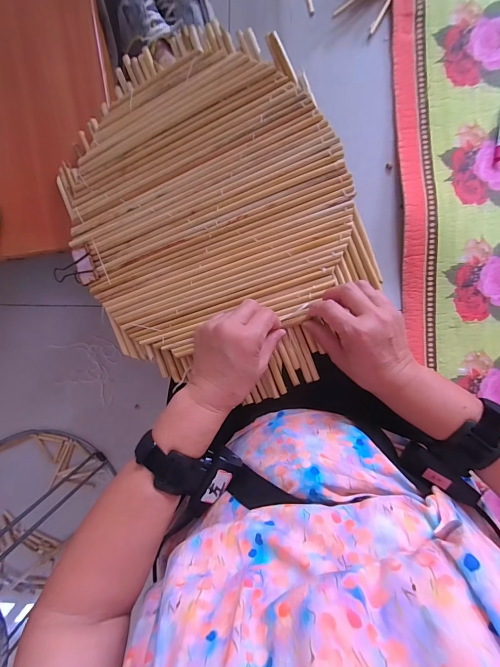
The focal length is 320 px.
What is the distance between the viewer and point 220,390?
306mm

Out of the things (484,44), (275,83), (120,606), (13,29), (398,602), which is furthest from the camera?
(484,44)

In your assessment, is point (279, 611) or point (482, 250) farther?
point (482, 250)

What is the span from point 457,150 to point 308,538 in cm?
74.2

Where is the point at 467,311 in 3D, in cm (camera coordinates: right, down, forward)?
(44.2, -4.5, 65.3)

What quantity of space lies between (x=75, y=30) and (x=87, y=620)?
0.673m

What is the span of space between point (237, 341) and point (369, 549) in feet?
0.625

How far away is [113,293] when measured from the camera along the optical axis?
420 millimetres

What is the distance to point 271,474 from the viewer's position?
308 mm

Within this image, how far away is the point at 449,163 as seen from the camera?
0.635 meters

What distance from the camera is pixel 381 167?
65.8 centimetres

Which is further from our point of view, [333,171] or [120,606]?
[333,171]

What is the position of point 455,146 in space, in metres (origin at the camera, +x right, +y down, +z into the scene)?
(0.407, -0.370, 0.636)

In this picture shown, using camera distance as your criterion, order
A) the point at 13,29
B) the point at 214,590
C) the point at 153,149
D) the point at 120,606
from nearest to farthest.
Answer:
1. the point at 214,590
2. the point at 120,606
3. the point at 153,149
4. the point at 13,29

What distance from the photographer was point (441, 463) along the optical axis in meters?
0.318

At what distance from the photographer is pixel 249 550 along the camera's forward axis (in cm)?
25.4

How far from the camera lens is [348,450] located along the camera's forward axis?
1.056 feet

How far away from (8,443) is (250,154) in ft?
2.593

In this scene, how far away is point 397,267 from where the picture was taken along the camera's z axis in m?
0.668

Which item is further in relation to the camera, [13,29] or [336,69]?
[336,69]

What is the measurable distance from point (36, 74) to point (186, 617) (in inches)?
24.96

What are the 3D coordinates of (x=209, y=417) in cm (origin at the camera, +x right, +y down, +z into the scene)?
(-3.9, 8.2, 31.1)

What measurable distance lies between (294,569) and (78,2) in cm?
69.7
